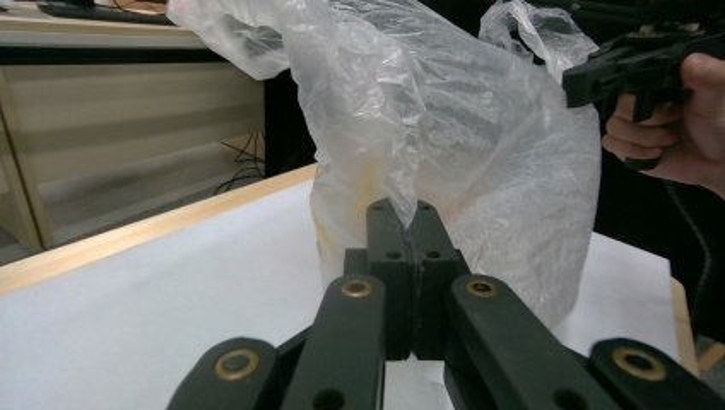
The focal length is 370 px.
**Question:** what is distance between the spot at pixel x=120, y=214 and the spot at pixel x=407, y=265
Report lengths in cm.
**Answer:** around 183.4 cm

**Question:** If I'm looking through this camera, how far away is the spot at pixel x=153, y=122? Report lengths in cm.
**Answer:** around 154.3 cm

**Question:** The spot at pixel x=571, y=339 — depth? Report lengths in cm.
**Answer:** around 36.8 cm

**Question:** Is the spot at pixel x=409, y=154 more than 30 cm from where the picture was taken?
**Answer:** no

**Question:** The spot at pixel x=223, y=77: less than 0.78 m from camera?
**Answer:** no

